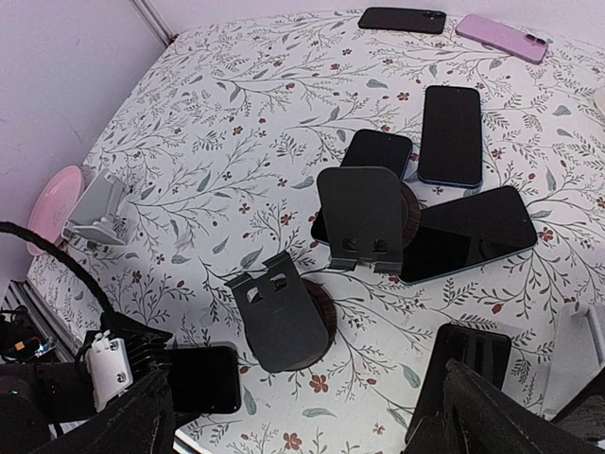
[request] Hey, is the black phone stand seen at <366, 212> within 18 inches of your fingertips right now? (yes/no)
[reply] yes
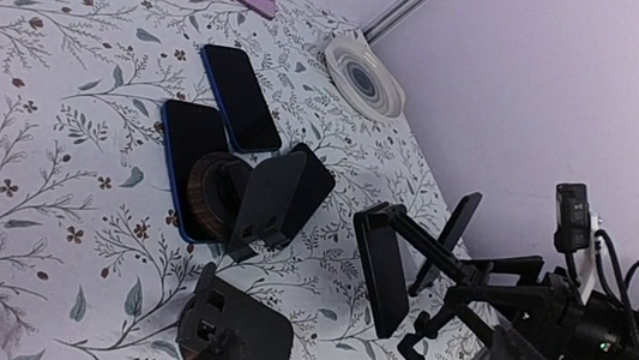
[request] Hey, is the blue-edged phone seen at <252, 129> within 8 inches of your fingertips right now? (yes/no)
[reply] no
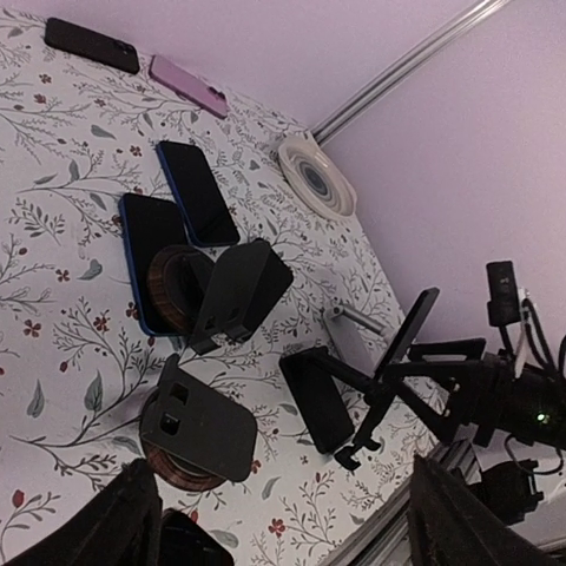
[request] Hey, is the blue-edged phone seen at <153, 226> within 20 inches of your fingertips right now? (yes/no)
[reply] yes
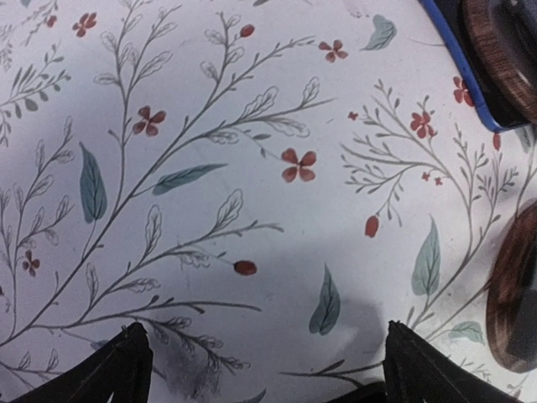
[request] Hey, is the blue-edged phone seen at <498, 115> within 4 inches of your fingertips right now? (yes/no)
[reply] no
